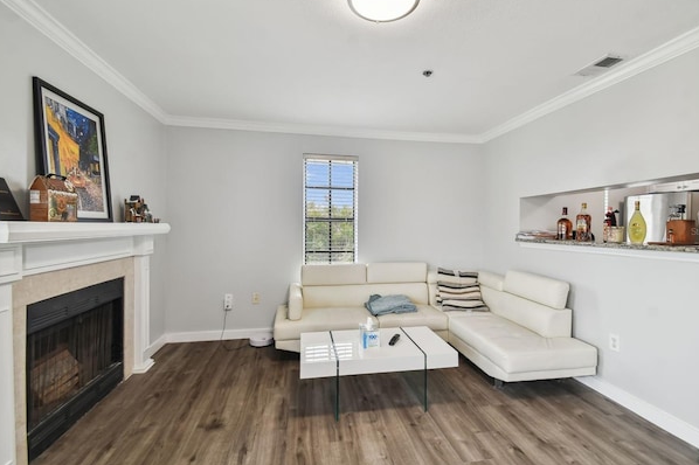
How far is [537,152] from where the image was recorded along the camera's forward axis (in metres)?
3.21

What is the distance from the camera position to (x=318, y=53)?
219cm

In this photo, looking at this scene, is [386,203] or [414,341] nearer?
[414,341]

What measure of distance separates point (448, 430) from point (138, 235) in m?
2.77

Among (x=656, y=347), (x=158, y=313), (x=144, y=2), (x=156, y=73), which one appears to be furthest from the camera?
(x=158, y=313)

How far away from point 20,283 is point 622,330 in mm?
3792

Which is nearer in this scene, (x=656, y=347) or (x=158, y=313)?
(x=656, y=347)

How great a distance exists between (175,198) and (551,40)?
3.67 m

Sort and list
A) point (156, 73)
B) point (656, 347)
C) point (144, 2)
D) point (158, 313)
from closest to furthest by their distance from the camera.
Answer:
point (144, 2) → point (656, 347) → point (156, 73) → point (158, 313)

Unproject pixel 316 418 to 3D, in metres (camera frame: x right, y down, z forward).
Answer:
(-0.22, 1.27, 2.22)

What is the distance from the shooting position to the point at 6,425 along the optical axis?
5.27ft

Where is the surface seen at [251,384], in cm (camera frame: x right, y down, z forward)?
(-80, 125, 271)

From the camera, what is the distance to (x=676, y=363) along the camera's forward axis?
2.01 meters

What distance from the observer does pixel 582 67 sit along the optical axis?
7.52 feet

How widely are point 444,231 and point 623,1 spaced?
2.81 metres

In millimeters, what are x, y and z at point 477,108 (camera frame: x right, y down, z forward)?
(1271, -1232, 3176)

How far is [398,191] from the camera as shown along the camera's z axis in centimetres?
407

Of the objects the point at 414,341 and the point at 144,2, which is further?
the point at 414,341

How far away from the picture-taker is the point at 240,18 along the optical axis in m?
1.85

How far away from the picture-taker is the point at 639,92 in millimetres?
2216

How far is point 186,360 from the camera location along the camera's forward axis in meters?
3.18

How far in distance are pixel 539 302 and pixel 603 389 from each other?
0.77 metres

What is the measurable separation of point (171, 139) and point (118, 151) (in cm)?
97
